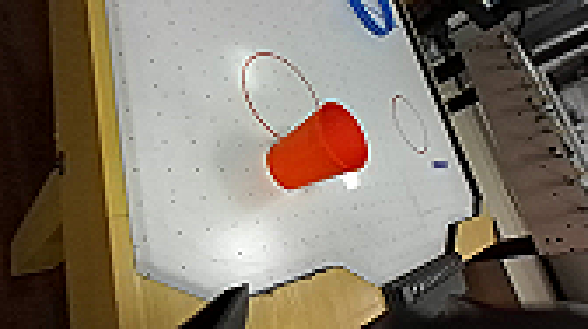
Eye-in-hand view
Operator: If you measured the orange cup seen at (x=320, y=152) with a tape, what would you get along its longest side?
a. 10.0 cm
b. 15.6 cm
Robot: a
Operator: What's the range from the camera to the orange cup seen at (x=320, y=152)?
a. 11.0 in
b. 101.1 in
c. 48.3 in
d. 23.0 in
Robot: a
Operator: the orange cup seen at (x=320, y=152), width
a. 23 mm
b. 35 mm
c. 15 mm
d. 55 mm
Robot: d
